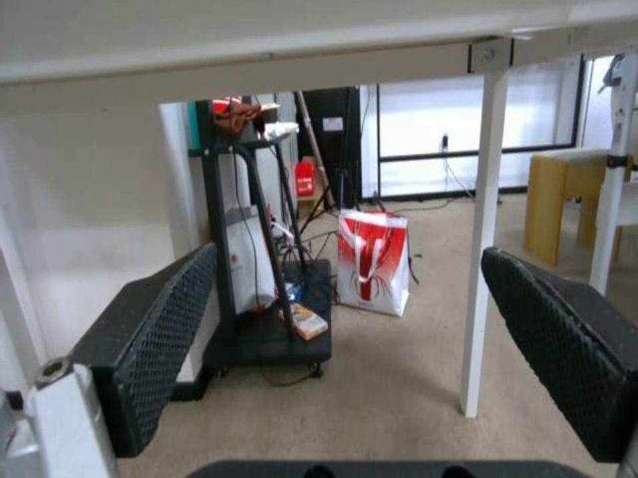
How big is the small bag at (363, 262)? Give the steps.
True size ≈ 29.4 cm
Opposite edges: (338, 262), (408, 263)
Size in the image = √((408 − 338)² + (263 − 262)²) = 70 px
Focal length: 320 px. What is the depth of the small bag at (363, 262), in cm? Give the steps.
Depth = focal length × true size ÷ size in the image = 320 × 29.4 ÷ 70 = 134.4 cm
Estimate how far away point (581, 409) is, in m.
0.077
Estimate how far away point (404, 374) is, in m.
1.059
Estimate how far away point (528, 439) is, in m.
0.814
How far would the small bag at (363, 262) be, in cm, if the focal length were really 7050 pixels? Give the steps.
Depth = focal length × true size ÷ size in the image = 7050 × 29.4 ÷ 70 = 2961.0 cm
